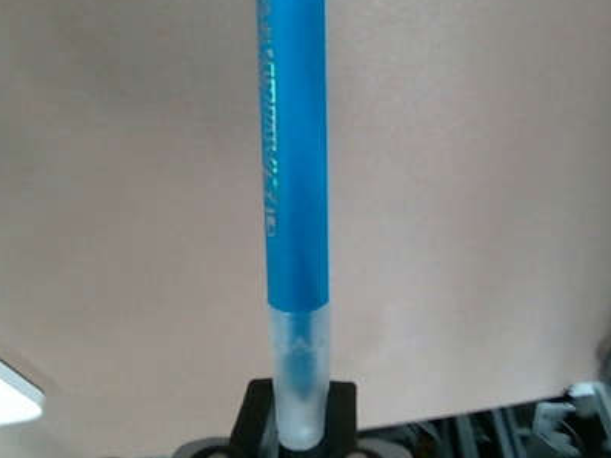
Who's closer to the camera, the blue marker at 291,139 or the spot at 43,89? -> The blue marker at 291,139.
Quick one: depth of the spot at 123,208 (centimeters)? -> 37.8 centimeters.
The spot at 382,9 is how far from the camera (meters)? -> 0.278 meters.
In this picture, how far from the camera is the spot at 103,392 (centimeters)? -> 59.4 centimeters.
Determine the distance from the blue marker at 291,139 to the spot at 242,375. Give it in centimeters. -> 49.9 centimeters.
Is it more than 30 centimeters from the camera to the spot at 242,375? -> Yes.
